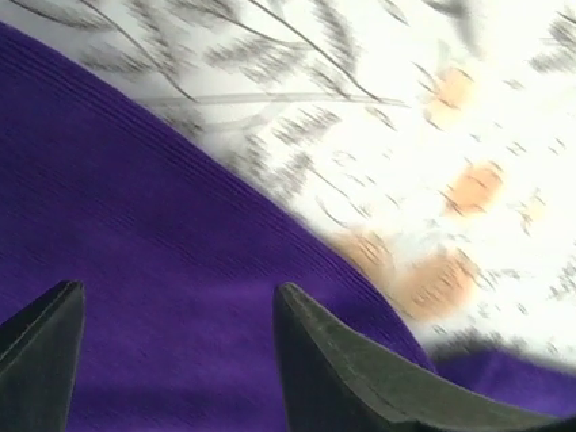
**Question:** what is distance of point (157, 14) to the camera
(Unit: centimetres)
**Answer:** 13.5cm or so.

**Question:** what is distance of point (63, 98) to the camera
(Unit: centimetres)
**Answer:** 13.1cm or so.

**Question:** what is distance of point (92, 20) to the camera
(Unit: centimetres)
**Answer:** 12.9cm or so.

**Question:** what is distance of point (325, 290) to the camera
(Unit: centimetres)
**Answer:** 19.6cm or so.

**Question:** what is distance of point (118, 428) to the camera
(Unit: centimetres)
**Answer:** 19.3cm or so.

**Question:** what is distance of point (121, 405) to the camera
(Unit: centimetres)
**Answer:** 18.9cm or so.

